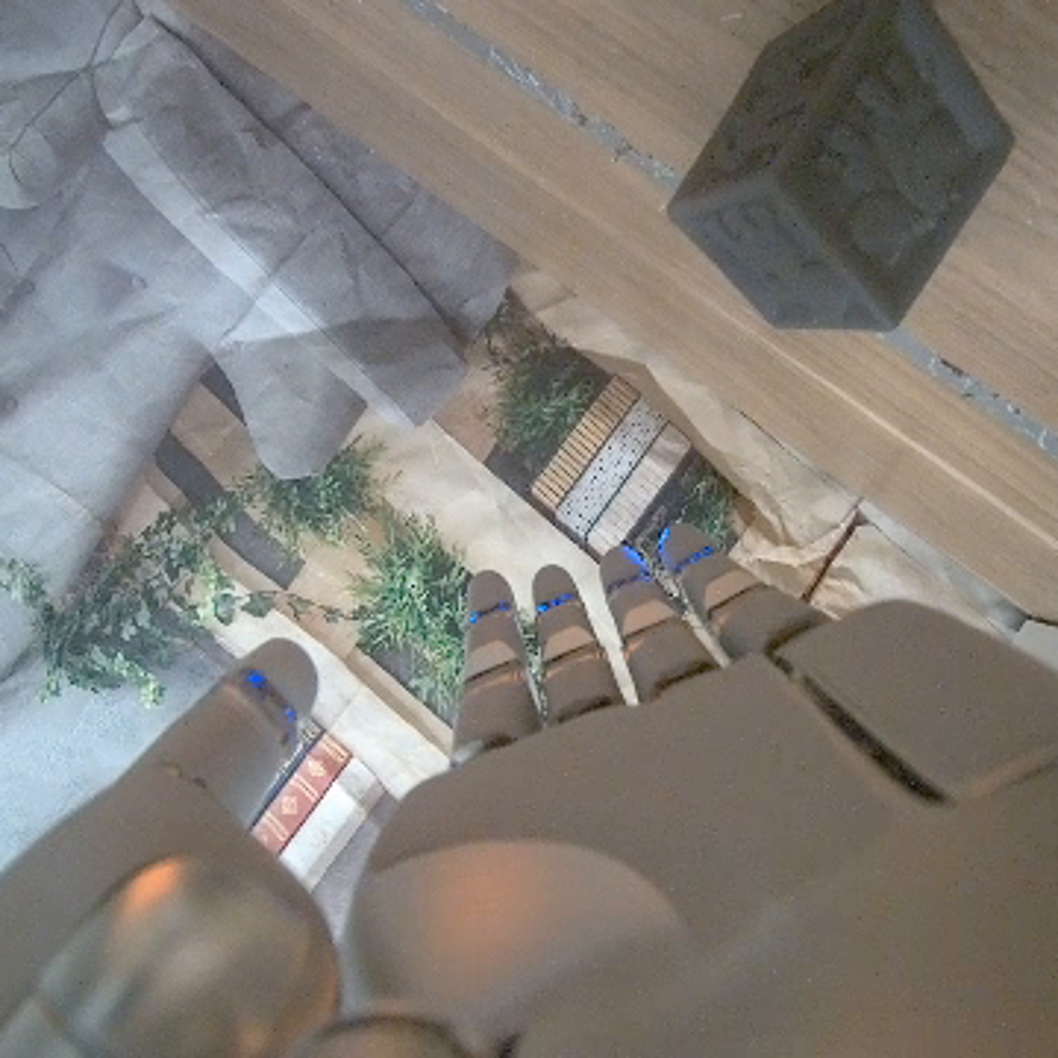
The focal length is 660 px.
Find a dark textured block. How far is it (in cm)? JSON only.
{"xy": [847, 166], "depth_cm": 15.6}
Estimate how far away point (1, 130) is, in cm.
58.4
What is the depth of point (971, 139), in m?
0.165
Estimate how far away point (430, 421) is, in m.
0.545
